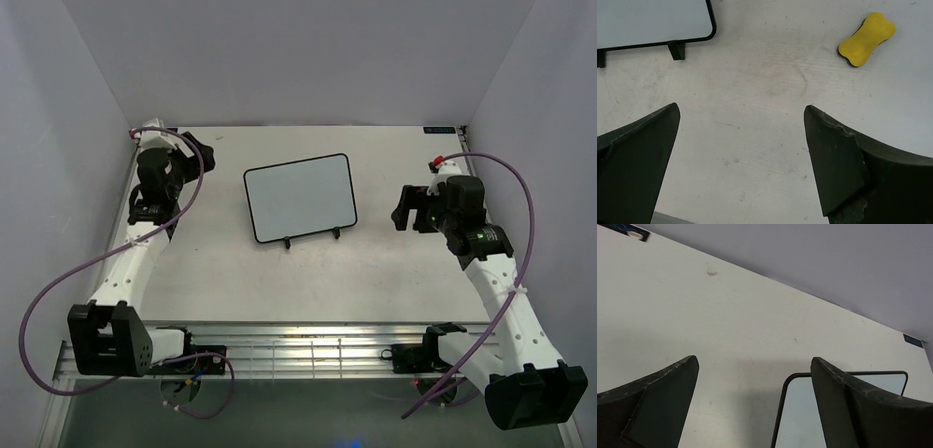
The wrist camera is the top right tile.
I'd like to know the width of the yellow eraser at (867, 39). Answer in mm. Digits only.
33

Longest visible extent of the yellow eraser at (867, 39) in mm? Digits only.
72

Tell me how far into the scene the yellow eraser at (867, 39) sits, measured from the camera. Answer in mm. Digits only.
303

